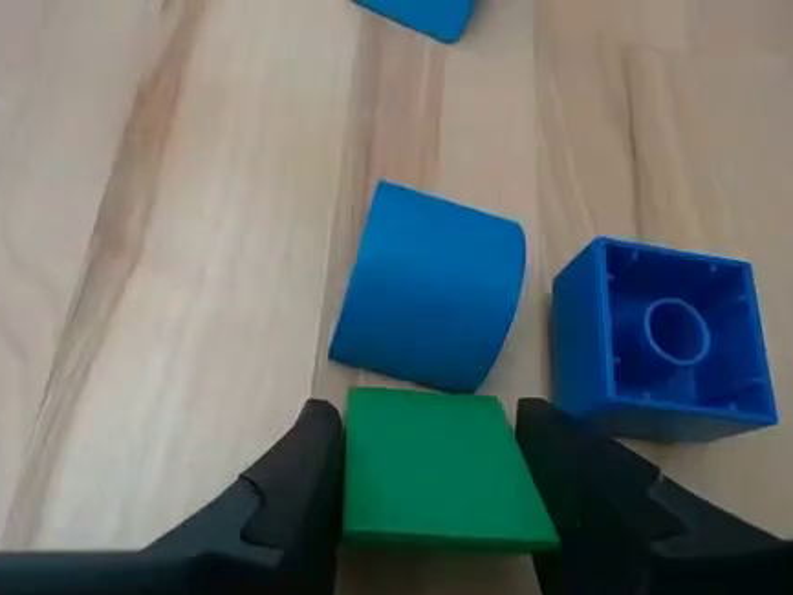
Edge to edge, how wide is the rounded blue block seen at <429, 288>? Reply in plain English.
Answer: The span of the rounded blue block seen at <429, 288> from edge to edge is 3 centimetres.
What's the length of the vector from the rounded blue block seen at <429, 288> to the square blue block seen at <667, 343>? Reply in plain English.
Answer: The vector from the rounded blue block seen at <429, 288> to the square blue block seen at <667, 343> has a length of 4 centimetres.
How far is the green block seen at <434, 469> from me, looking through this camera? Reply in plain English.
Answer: The green block seen at <434, 469> appears at a camera distance of 9 centimetres.
